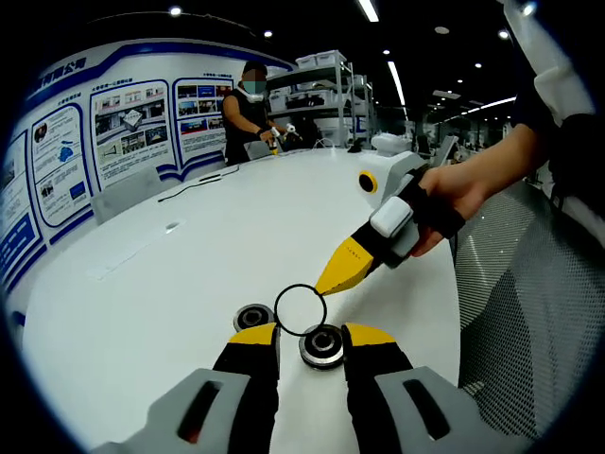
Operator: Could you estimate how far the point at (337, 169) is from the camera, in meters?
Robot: about 0.819 meters
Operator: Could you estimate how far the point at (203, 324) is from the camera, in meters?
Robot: about 0.186 meters
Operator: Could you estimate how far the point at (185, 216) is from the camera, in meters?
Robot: about 0.485 meters
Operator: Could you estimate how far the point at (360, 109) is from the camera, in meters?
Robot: about 2.866 meters
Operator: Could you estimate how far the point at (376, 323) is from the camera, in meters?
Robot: about 0.180 meters
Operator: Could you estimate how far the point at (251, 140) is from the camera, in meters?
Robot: about 1.429 meters
